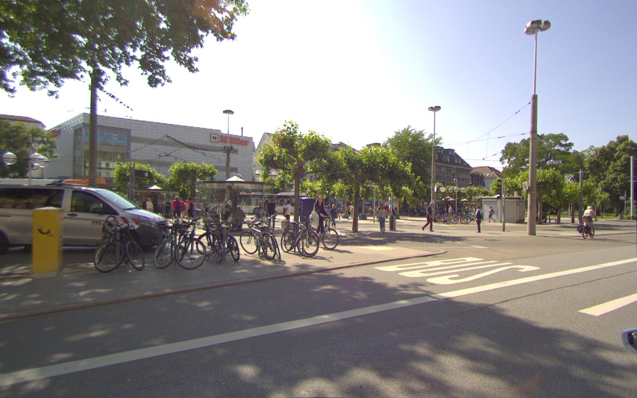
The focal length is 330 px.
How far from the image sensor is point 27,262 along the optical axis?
292 inches

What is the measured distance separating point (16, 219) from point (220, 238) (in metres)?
5.47

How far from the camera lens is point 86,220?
901 centimetres

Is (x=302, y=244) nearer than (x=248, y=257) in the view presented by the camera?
No

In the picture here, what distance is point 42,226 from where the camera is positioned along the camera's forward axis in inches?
250

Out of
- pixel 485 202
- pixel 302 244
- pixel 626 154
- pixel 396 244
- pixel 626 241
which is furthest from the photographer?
pixel 626 154

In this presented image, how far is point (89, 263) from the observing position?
24.9 ft

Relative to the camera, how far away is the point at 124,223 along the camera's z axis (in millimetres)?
7432

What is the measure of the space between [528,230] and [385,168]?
958cm

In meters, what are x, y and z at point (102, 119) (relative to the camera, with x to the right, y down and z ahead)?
(-35.85, -12.94, 53.65)

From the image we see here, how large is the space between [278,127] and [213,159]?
170 ft

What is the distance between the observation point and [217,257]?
8.49m

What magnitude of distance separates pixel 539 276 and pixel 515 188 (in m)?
38.0

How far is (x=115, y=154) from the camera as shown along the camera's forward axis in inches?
2160

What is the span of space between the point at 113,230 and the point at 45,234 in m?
1.19

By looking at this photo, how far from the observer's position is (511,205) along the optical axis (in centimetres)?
3607

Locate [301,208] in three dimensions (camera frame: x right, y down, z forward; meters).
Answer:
(-1.27, 0.42, 20.91)

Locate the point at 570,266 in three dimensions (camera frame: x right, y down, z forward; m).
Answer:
(6.40, 1.61, 8.39)

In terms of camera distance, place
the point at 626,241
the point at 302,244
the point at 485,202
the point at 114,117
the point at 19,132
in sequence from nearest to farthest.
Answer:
the point at 302,244 < the point at 626,241 < the point at 485,202 < the point at 19,132 < the point at 114,117

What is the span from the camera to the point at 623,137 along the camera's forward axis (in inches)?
2546

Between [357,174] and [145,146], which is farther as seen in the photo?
[145,146]

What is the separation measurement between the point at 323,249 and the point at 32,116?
93352mm

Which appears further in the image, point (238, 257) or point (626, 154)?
point (626, 154)
